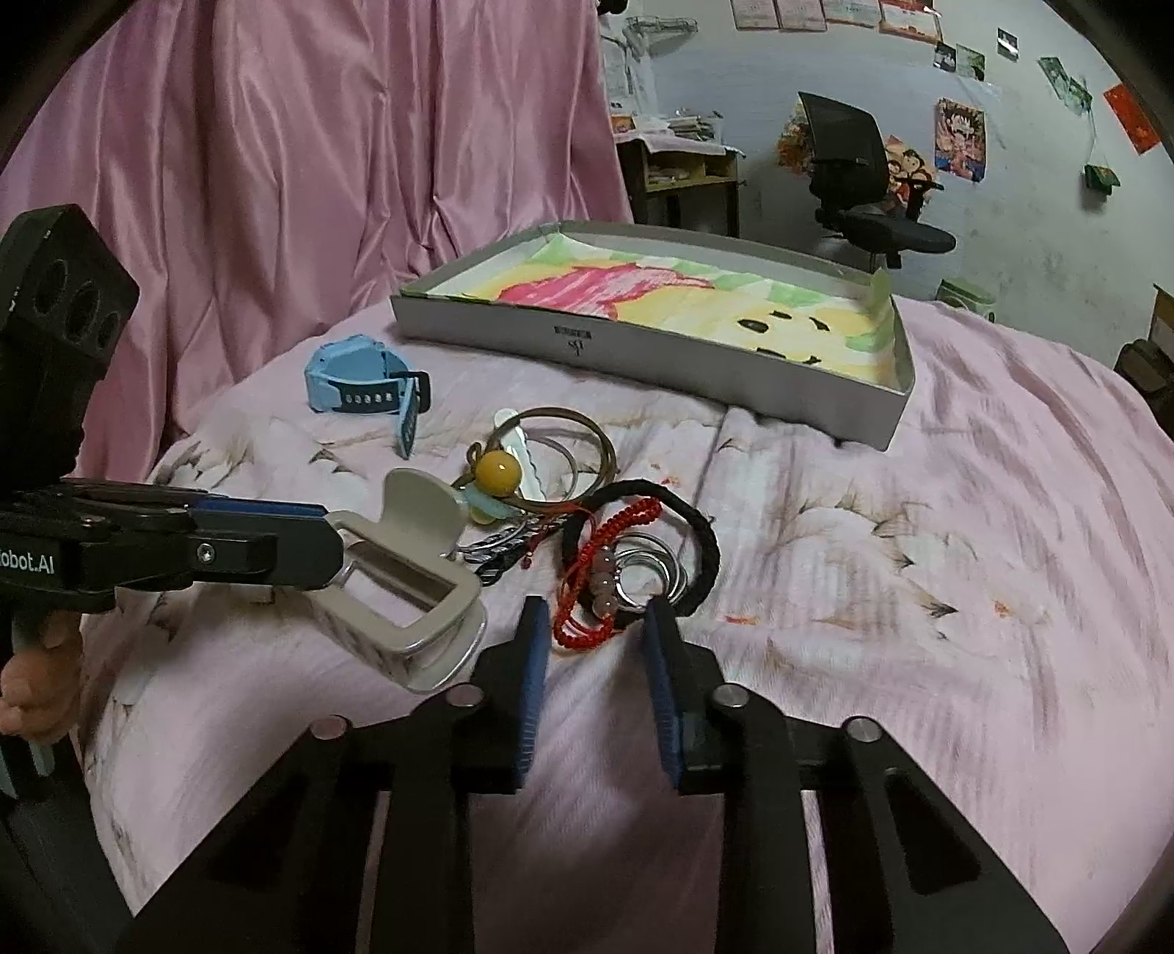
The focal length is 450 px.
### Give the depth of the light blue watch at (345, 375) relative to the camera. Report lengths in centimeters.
23 cm

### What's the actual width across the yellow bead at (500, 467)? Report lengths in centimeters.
2 cm

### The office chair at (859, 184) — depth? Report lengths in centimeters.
111 cm

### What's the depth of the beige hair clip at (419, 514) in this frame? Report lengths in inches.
5 in

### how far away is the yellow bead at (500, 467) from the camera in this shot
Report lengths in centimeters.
16 cm

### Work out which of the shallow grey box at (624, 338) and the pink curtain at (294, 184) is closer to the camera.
the shallow grey box

